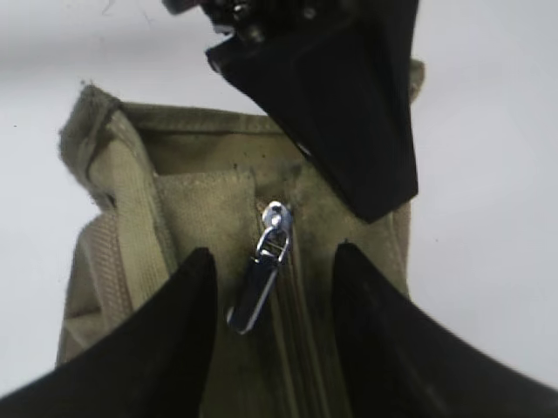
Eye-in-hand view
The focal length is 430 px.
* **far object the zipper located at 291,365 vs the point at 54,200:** the point at 54,200
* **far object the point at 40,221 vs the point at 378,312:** the point at 40,221
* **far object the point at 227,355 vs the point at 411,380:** the point at 227,355
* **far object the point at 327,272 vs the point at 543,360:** the point at 543,360
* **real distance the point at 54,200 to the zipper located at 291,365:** 238 millimetres
